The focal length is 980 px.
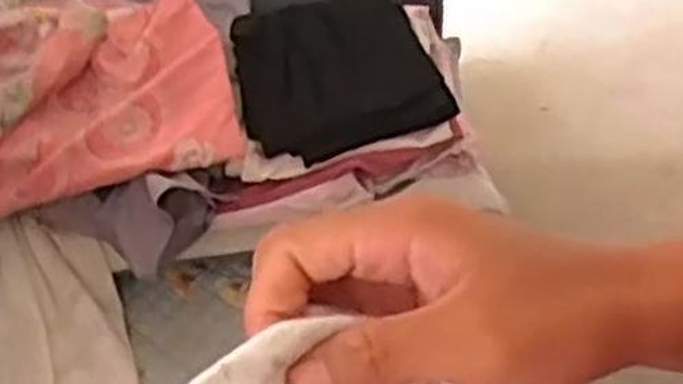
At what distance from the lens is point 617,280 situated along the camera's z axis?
286 mm

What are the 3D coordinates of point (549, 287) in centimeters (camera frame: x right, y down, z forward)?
(5.9, 2.7, 27.6)

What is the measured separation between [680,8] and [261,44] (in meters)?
1.165

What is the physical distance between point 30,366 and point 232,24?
446mm

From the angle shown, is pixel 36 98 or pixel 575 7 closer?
pixel 36 98

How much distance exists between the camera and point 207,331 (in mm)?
1159

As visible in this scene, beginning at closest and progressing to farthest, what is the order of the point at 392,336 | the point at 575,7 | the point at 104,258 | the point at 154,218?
the point at 392,336 → the point at 154,218 → the point at 104,258 → the point at 575,7

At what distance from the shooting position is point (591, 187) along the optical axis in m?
1.713

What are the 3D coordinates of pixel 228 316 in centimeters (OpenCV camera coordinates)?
(-13.4, 14.8, 117.1)

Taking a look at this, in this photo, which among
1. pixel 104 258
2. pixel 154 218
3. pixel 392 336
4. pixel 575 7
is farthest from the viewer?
pixel 575 7

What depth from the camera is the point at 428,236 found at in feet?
0.911

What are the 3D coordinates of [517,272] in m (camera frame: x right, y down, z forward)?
(0.050, 0.023, 0.276)

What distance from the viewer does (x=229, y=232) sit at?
3.527 feet

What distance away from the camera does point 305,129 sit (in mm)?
1083

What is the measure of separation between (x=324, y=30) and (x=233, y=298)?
335 millimetres

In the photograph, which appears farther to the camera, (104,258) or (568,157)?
(568,157)

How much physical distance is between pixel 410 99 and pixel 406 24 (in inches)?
5.33

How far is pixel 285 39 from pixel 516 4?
1004 mm

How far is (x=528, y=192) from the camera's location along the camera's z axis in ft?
5.652

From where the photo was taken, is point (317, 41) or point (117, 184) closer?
point (117, 184)

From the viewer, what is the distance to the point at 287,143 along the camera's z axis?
3.541 feet

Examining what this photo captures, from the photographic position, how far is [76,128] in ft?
3.472

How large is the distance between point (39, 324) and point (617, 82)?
1159 mm
